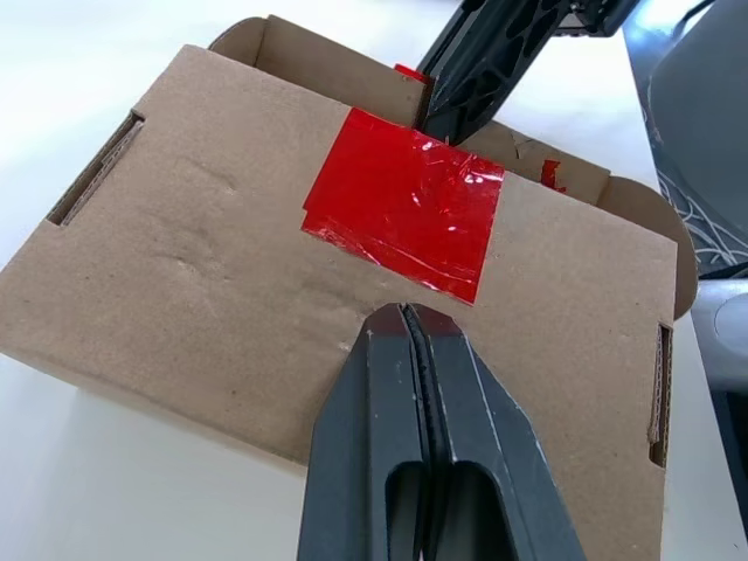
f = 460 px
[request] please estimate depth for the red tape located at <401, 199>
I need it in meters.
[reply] 0.119
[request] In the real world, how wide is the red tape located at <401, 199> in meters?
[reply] 0.046
